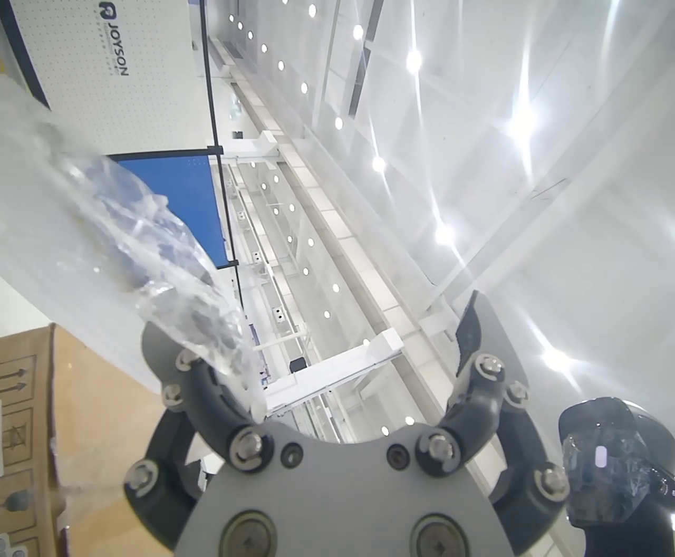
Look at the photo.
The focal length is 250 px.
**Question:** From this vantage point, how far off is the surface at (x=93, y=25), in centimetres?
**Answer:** 121.6 cm.

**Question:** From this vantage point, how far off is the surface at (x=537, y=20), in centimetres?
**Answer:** 334.0 cm.

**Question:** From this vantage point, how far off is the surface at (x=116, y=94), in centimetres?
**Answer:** 151.7 cm.

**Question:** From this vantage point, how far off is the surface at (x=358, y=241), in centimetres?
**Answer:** 877.4 cm.

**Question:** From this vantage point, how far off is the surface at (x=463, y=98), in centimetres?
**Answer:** 474.3 cm.

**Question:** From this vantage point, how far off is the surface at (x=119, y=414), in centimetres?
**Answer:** 23.5 cm.

